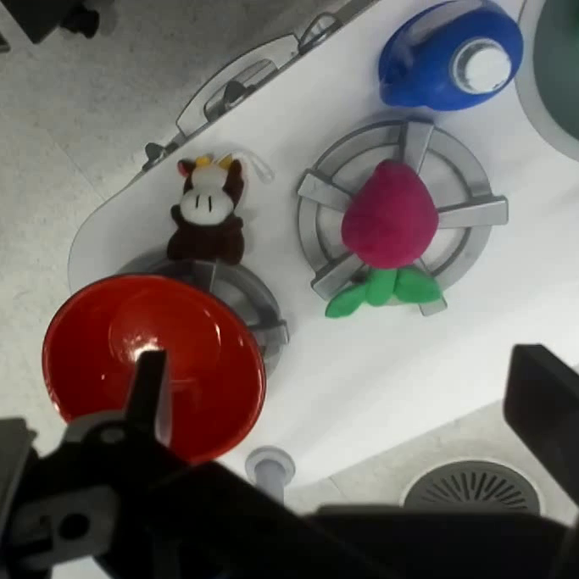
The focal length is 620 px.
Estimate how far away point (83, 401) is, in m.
0.471
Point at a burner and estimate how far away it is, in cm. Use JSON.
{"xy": [401, 141], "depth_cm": 40.6}
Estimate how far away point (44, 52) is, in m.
0.873
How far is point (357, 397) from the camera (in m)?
0.513
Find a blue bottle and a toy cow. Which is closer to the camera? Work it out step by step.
Blue bottle: at (453, 52), depth ~ 29.1 cm
Toy cow: at (208, 236), depth ~ 43.1 cm
Compare the depths: 29.1 < 43.1
Answer: blue bottle
